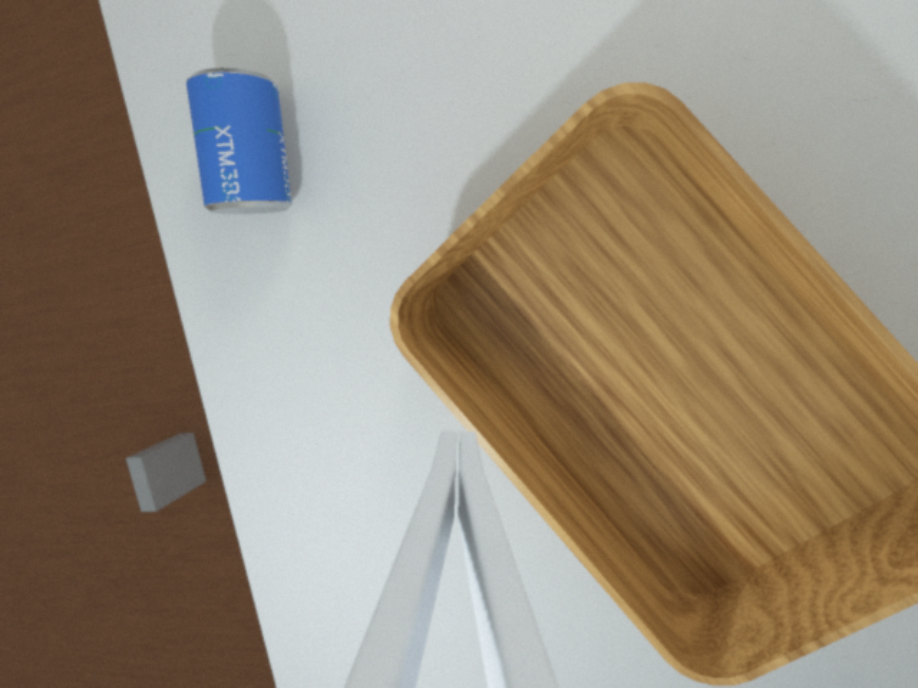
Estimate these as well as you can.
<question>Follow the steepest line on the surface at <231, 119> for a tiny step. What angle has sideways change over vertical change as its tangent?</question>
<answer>about 61°</answer>
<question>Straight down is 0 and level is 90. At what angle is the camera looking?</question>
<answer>about 19°</answer>
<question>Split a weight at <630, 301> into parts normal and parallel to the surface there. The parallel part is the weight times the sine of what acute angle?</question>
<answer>about 0°</answer>
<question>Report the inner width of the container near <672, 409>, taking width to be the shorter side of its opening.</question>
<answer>about 0.234 meters</answer>
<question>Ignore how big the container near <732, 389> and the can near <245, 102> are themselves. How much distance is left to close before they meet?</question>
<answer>about 0.147 meters</answer>
